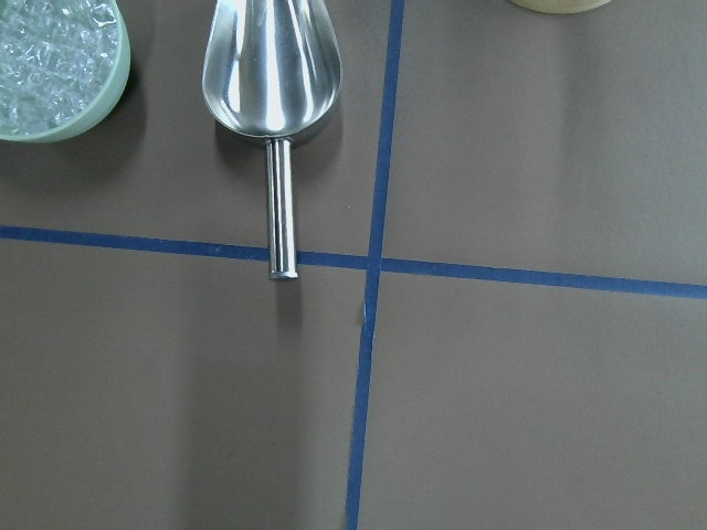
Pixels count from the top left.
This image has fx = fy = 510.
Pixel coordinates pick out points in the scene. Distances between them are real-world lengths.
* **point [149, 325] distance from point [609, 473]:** 35.3 cm.
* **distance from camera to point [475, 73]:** 38.8 cm.
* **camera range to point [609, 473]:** 36.7 cm.
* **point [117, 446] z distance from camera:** 37.6 cm.
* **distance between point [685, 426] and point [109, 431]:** 42.1 cm.
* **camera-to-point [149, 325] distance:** 38.1 cm.
